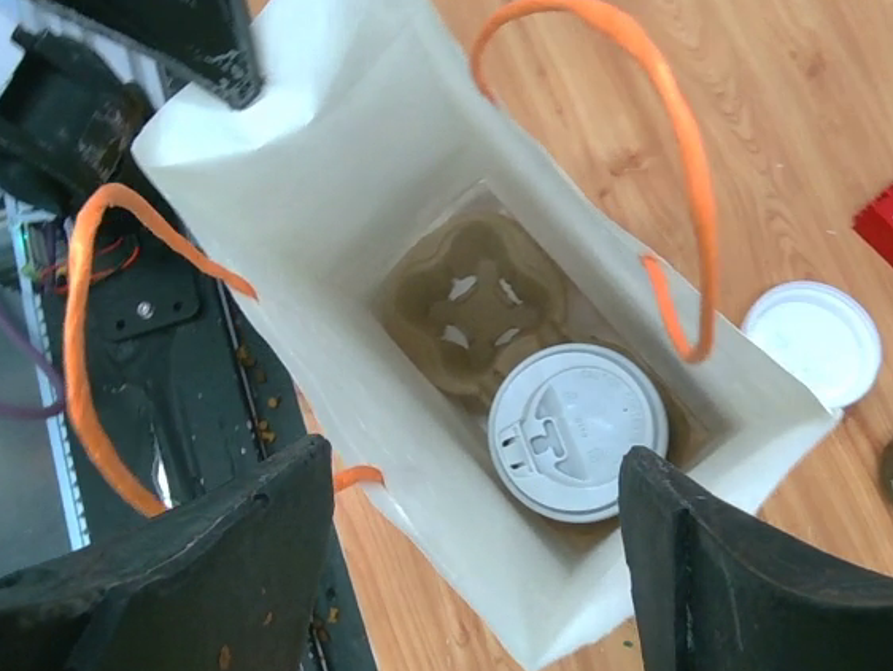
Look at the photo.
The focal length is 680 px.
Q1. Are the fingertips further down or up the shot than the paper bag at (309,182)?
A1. Down.

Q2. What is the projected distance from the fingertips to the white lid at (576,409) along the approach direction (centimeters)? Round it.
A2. 13 centimeters.

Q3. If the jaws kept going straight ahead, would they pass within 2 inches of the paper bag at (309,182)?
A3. No.

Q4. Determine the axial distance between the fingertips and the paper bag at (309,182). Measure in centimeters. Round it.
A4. 17 centimeters.

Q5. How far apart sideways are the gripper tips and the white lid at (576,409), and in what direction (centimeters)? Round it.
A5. Right: 4 centimeters.

